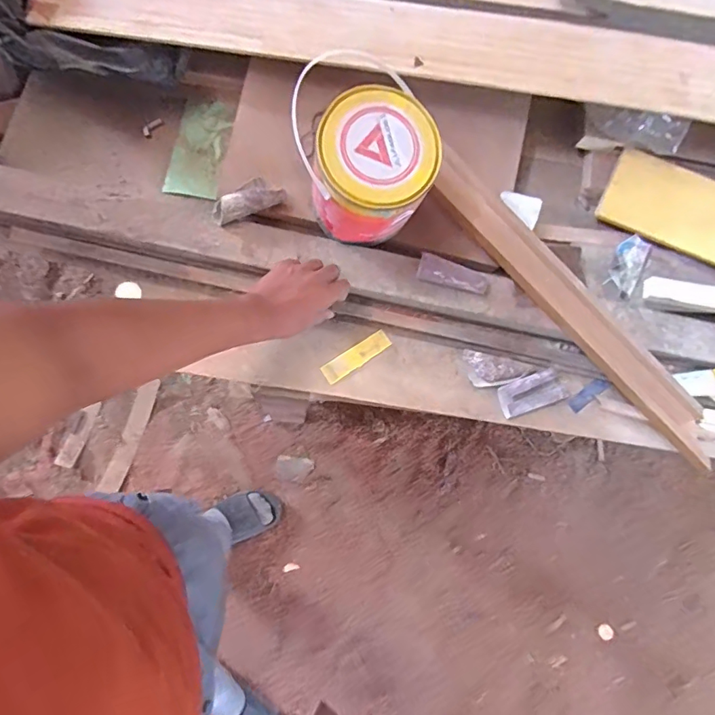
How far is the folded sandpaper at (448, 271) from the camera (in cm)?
72.4
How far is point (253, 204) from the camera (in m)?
0.70
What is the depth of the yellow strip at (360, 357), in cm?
74.2
